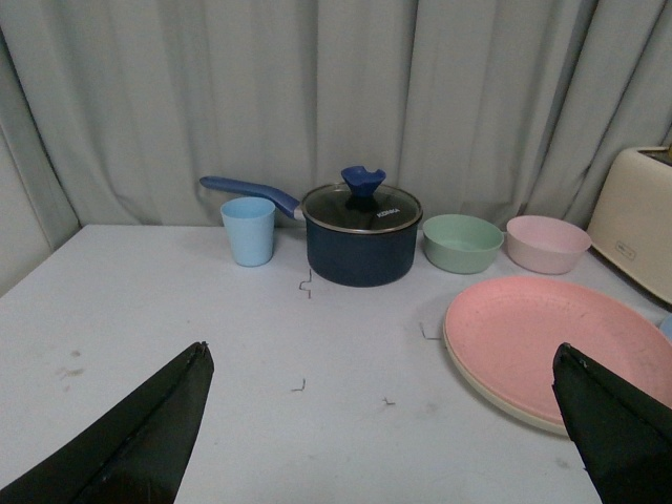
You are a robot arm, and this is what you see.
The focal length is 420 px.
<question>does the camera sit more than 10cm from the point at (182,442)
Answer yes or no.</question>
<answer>No</answer>
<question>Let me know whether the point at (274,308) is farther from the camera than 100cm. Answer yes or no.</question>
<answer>No</answer>
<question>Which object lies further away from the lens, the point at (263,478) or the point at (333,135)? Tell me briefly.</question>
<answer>The point at (333,135) is more distant.</answer>
